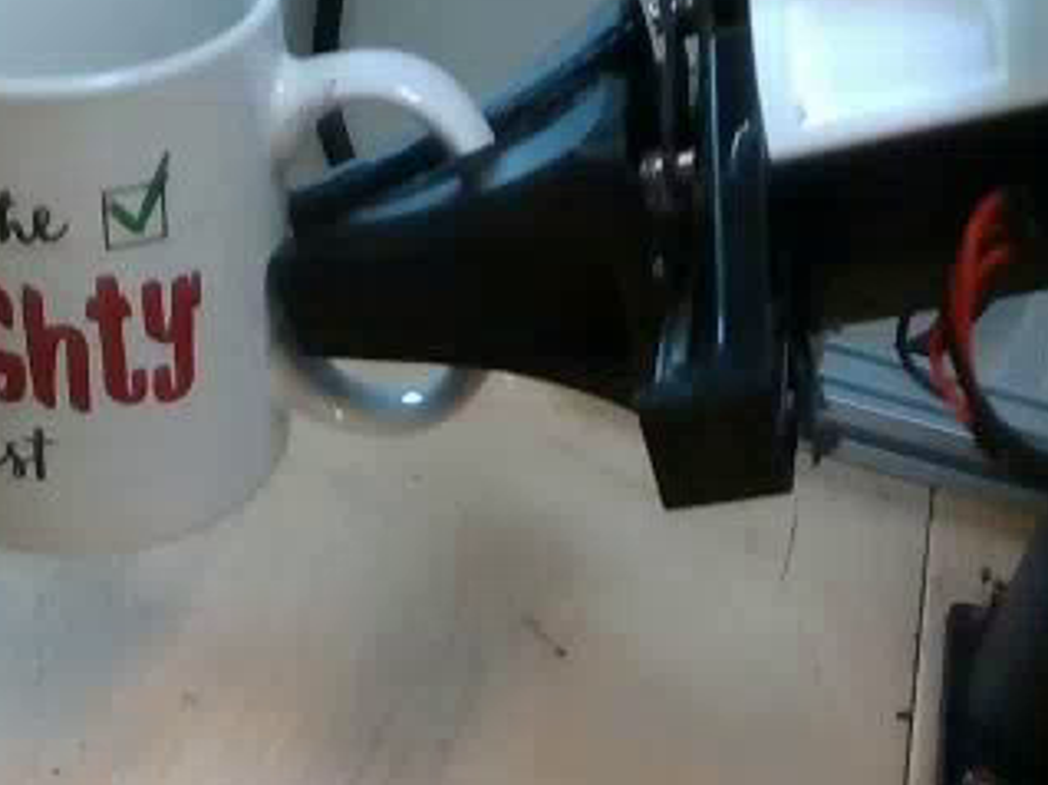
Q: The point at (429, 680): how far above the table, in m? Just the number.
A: 0.000
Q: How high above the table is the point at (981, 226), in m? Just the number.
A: 0.179
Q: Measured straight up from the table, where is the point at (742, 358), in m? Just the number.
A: 0.172
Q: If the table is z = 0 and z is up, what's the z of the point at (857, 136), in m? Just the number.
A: 0.188
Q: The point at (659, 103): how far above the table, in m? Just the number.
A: 0.178
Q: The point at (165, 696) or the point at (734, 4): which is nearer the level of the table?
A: point at (165, 696)
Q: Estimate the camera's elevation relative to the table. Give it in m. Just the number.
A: 0.315
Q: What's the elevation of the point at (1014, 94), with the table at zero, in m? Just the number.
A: 0.199
